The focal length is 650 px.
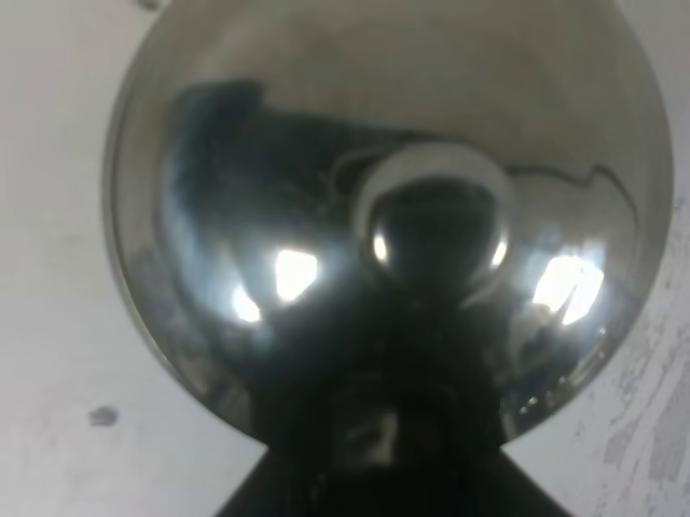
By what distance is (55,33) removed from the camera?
0.218 meters

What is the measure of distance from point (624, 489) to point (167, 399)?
17.9 cm

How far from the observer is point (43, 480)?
0.760 feet

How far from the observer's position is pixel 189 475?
0.778 ft

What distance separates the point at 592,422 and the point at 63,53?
0.233 m

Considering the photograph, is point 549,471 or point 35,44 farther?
point 549,471

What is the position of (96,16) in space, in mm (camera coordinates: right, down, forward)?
(-82, -82, 218)

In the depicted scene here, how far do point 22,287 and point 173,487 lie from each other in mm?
88

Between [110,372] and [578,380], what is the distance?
169 mm

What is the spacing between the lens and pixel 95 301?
227mm

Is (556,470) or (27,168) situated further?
(556,470)

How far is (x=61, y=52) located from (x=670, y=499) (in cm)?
27.9

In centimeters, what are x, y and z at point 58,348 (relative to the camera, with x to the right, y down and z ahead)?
(-9.9, 3.0, 22.8)

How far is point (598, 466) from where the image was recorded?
0.254 metres

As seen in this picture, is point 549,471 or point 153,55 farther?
point 549,471

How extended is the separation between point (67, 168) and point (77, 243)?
0.084ft

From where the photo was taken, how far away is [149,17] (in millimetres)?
220

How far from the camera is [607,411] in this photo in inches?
9.94

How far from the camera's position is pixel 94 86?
0.220 m

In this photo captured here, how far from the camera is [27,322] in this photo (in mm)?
226

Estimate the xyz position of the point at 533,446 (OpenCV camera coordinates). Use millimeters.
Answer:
(72, 71, 250)
